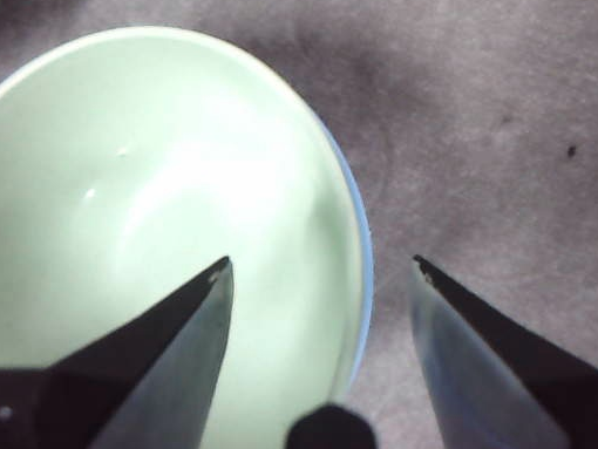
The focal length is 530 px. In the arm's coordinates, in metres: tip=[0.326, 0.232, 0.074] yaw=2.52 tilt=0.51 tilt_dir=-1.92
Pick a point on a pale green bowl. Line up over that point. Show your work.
Pale green bowl: at (144, 152)
Spot straight below the gripper: (330, 265)
Gap right in the picture ≈ -0.073 m
Gap up in the picture ≈ 0.038 m
Picture right, in the arm's axes = (cos(yaw), sin(yaw)) = (cos(2.52), sin(2.52)) = (-0.813, 0.582)
Picture up, in the arm's axes = (-sin(yaw), cos(yaw)) = (-0.582, -0.813)
Move = gap right · picture right + gap up · picture up = -0.073 · (-0.813, 0.582) + 0.038 · (-0.582, -0.813) = (0.037, -0.073) m
Target = tip + move = (0.326, 0.232) + (0.037, -0.073) = (0.363, 0.159) m
Distance to move = √(0.037² + (-0.073)²) = 0.082 m
Lined up to begin with (within 0.02 m)? 0.082 ≥ 0.02, so no
